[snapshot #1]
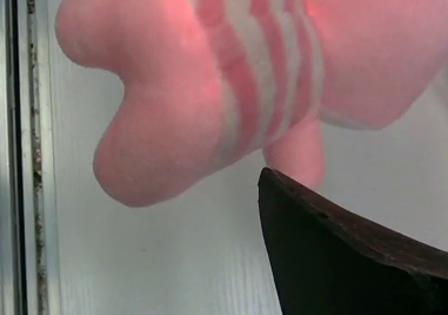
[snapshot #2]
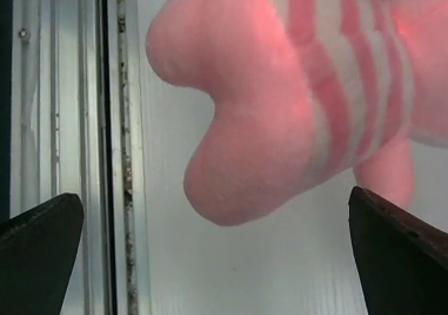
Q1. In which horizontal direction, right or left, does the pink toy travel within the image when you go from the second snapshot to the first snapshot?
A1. Left.

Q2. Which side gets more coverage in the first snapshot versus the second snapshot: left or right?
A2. Right.

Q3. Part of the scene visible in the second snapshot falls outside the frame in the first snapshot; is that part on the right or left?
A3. Left.

